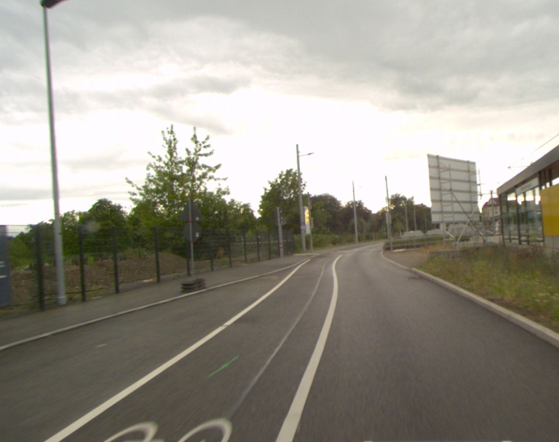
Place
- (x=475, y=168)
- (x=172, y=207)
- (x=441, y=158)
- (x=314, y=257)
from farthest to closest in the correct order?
(x=172, y=207) → (x=314, y=257) → (x=475, y=168) → (x=441, y=158)

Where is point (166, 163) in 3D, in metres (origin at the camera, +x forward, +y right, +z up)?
(43.51, -10.22, 5.46)

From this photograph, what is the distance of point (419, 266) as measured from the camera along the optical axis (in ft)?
56.7

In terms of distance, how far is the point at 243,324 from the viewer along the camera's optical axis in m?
8.33

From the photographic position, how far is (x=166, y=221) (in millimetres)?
39270

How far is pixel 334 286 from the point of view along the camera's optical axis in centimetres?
1315

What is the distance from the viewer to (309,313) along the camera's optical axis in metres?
9.06

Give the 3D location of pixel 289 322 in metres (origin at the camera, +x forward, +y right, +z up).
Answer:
(8.24, 0.27, -2.01)

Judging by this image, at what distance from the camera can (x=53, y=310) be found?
11903mm

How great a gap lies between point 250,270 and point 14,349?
1369 centimetres

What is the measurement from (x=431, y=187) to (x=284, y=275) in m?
7.34

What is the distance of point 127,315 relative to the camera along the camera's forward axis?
10.5m

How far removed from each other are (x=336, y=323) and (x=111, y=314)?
19.3ft

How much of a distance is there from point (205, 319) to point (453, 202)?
11920mm

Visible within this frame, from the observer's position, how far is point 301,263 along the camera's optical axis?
24726 millimetres

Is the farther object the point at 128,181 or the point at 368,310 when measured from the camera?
the point at 128,181

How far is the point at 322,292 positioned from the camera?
1214 cm

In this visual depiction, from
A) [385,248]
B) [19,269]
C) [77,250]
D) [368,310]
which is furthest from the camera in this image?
[385,248]

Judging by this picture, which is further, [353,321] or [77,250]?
[77,250]

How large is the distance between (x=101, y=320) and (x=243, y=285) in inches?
226

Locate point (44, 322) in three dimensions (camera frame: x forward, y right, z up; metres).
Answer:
(10.34, -4.96, -2.27)

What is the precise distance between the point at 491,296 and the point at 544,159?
6329 millimetres

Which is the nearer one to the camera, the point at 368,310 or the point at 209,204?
the point at 368,310
